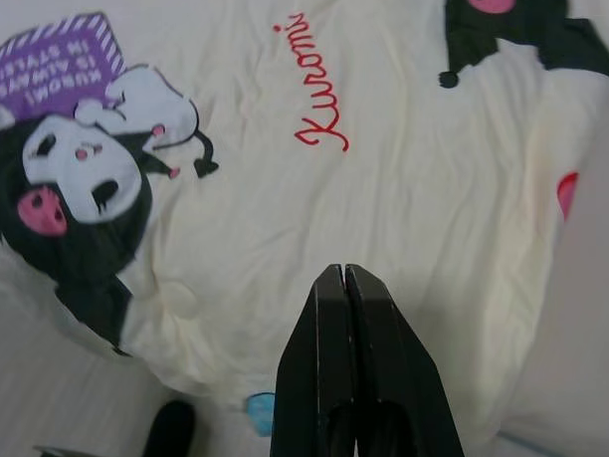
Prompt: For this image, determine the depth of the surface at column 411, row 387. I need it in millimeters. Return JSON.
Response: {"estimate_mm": 68}

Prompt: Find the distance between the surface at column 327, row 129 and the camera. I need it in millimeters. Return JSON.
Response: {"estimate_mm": 351}

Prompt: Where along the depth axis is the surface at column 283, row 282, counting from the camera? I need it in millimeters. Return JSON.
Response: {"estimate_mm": 314}

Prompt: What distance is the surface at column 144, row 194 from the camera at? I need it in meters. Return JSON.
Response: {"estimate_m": 0.335}

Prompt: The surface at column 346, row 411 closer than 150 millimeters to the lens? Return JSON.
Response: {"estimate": true}

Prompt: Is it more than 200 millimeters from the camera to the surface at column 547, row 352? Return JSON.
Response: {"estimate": true}

